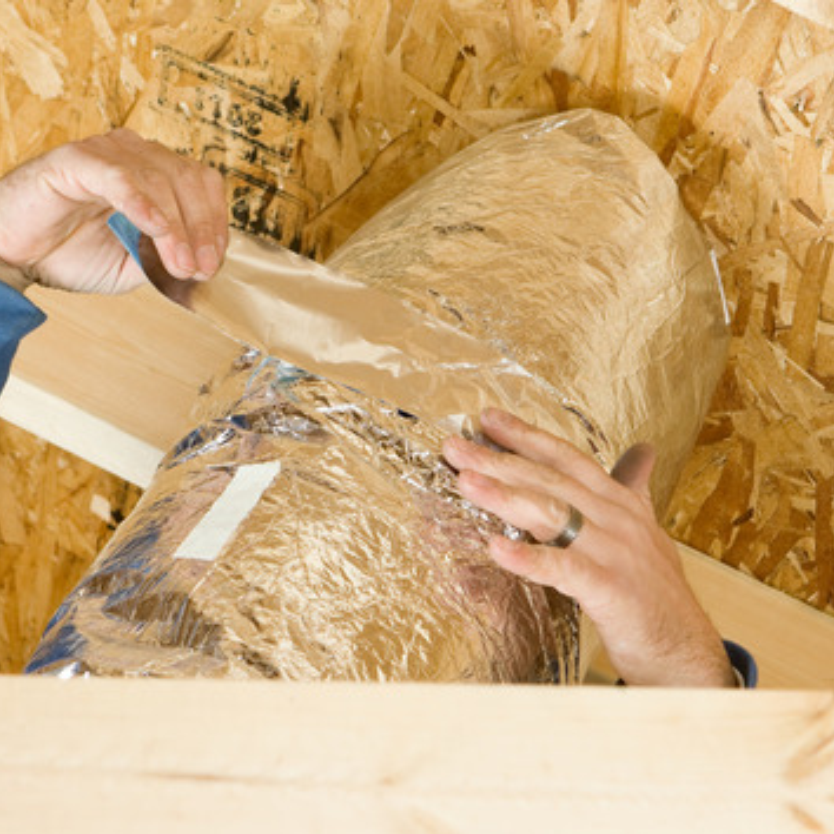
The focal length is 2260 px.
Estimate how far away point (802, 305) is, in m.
1.874
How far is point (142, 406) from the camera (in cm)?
189.7
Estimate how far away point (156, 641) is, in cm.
139.1
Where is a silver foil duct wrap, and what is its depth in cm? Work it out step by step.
Pixel: (566, 276)
Opposite edges: (434, 173), (717, 385)
Size in pixels = sqrt((717 - 434)^2 + (385 - 173)^2) = 354 px
Real size: about 26.0 cm
Distance = focal length * real size / size in pixels = 2260 * 26.0 / 354 = 166.0 cm
